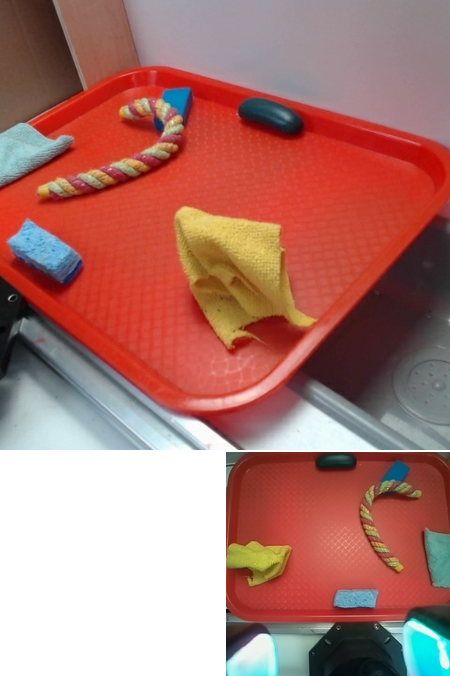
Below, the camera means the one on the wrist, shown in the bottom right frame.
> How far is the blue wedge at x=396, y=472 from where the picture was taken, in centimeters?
32.9
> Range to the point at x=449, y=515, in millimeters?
328
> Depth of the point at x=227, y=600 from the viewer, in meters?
0.289
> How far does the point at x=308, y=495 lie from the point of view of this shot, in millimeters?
334
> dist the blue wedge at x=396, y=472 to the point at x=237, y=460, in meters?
0.315
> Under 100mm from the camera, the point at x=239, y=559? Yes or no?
No.
